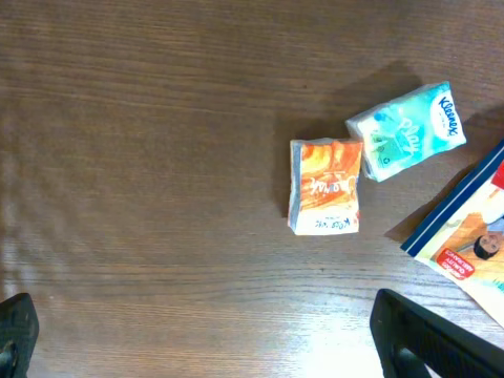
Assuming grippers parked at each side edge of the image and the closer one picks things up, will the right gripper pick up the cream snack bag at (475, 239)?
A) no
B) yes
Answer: B
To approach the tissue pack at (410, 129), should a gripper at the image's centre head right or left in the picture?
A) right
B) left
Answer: A
